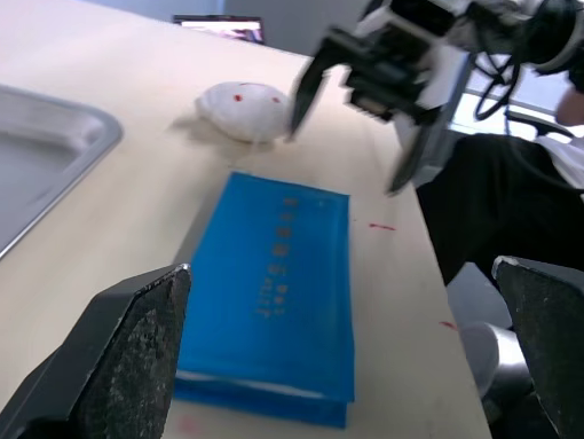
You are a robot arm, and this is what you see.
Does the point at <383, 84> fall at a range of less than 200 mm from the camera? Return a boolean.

false

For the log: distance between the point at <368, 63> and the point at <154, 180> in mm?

approx 166 mm

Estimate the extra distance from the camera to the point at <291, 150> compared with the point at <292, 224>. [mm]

Depth difference is 140 mm.

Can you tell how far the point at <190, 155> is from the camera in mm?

About 363 mm from the camera.

